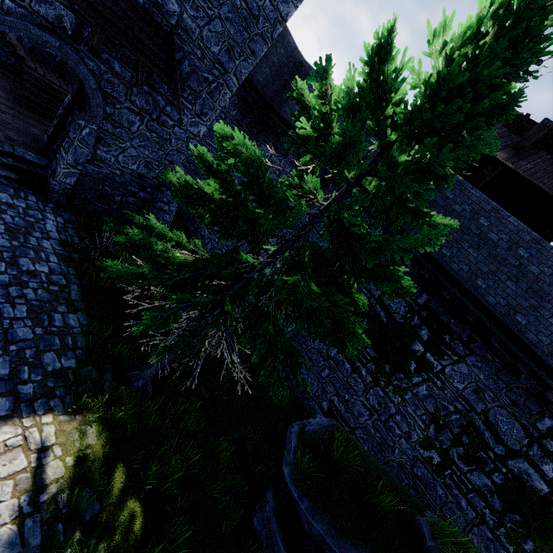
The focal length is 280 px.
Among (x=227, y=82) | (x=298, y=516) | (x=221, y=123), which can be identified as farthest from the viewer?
(x=227, y=82)

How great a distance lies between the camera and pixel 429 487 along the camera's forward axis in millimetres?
9742

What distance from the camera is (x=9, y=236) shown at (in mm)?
7129

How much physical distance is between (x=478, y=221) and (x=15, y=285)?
1347 cm

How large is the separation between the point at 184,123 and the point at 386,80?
340 inches

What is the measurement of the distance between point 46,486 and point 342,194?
679 centimetres

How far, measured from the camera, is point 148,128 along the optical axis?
9742mm

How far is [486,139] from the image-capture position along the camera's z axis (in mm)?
3309

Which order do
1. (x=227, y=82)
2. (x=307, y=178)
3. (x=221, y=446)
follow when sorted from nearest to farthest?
(x=307, y=178), (x=221, y=446), (x=227, y=82)

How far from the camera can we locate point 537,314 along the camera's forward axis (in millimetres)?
8555

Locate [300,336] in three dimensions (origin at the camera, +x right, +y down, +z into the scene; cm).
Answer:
(109, 276, 1270)

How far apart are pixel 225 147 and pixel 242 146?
49 cm

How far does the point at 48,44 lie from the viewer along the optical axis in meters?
6.89

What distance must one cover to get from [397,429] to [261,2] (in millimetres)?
15414

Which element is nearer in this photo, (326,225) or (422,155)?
(422,155)

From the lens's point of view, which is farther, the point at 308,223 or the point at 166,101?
the point at 166,101

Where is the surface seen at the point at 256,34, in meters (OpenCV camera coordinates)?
(-0.69, -8.21, 9.40)

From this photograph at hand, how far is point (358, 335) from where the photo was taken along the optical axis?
488 cm

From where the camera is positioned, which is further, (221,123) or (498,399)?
(498,399)

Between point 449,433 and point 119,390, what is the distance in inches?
416

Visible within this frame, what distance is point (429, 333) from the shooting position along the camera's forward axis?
10.3 meters

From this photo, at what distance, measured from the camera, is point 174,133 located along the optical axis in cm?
1039

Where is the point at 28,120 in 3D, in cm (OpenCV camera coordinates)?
(-948, -595, 1055)
